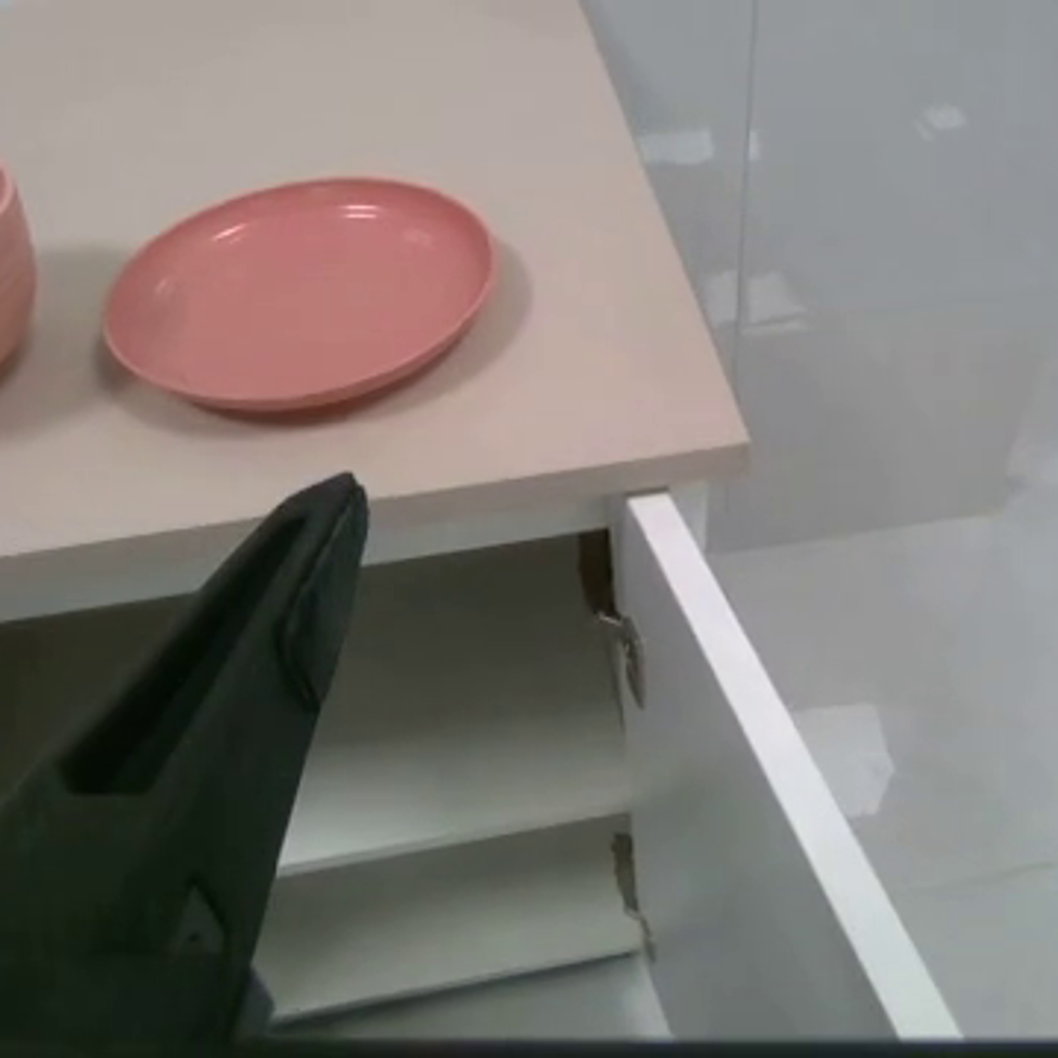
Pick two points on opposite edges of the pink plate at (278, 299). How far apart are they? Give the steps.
Actual span ~ 16.6 cm
Edges: (103, 324), (492, 269)
Span in the image = sqrt((492 - 103)**2 + (324 - 269)**2) = 393 px
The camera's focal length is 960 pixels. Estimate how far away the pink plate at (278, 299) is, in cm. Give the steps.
Distance from the camera = focal length * actual span / span in the image = 960 * 16.6 / 393 = 40.5 cm
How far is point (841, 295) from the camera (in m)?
1.10
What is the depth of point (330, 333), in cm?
42.5
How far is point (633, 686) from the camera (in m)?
0.47
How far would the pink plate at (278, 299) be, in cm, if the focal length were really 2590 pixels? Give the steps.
Distance from the camera = focal length * actual span / span in the image = 2590 * 16.6 / 393 = 109.4 cm
